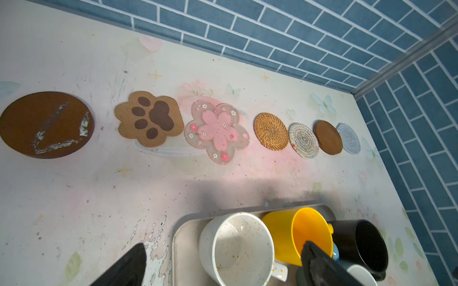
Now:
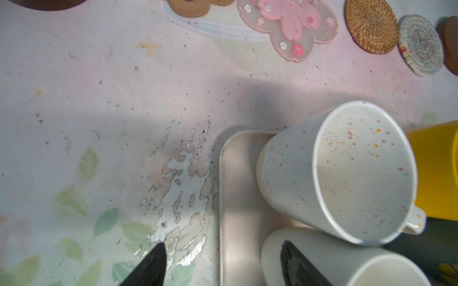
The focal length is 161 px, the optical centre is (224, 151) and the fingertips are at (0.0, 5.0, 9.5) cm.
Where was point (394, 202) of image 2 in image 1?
[267, 264]
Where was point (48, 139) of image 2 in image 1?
[44, 251]
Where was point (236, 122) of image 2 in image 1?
[185, 213]
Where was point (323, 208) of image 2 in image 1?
[219, 280]
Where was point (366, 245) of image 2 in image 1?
out of view
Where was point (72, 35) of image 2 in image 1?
[70, 172]
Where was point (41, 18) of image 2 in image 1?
[48, 164]
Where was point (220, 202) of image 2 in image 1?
[173, 277]
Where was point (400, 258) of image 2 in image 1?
out of view
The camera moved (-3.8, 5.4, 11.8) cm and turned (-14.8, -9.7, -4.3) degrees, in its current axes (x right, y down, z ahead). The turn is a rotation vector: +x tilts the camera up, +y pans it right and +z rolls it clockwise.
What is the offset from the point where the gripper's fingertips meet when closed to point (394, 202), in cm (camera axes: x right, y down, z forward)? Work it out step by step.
Same point in image 1: (267, 264)
Lens distortion: small
Without the rotation = (267, 264) rotated by (14.8, 9.7, 4.3) degrees = (283, 218)
Disparity in x = 283 − 394 = -111 px
Pixels from centre = 283 − 224 = 59 px
Depth = (focal length × move right − pixels from centre × move ahead) ÷ disparity = (161 × (-3.8) − 59 × 11.8) ÷ (-111) = (-611.8 − 696.2) ÷ (-111) = -1308 ÷ (-111) = 11.8 cm
Right of the camera ≈ 12.6 cm
Down from the camera ≈ 3.5 cm
From the fingertips = (right, down, depth) − fingertips = (12.6, 3.5, 11.8) − (0.0, 5.0, 9.5) = (12.6, -1.5, 2.3) cm
Between the fingers? no
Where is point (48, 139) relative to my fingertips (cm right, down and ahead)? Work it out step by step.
Same point in image 1: (44, 251)
Lens distortion: small
Without the rotation = (44, 251) rotated by (14.8, 9.7, 4.3) degrees = (105, 182)
Disparity in x = 105 − 48 = 57 px
Pixels from centre = 105 − 224 = -119 px
Depth = (focal length × move right − pixels from centre × move ahead) ÷ disparity = (161 × (-3.8) − (-119) × 11.8) ÷ 57 = (-611.8 − (-1404.2)) ÷ 57 = 792.4 ÷ 57 = 13.9 cm
Right of the camera = (x − centre x) × depth ÷ focal length = (48 − 224) × 13.9 ÷ 161 = -15.2 cm
Down from the camera = (y − centre y) × depth ÷ focal length = (139 − 151) × 13.9 ÷ 161 = -1.0 cm
From the fingertips = (right, down, depth) − fingertips = (-15.2, -1.0, 13.9) − (0.0, 5.0, 9.5) = (-15.2, -6.0, 4.4) cm
Between the fingers? no
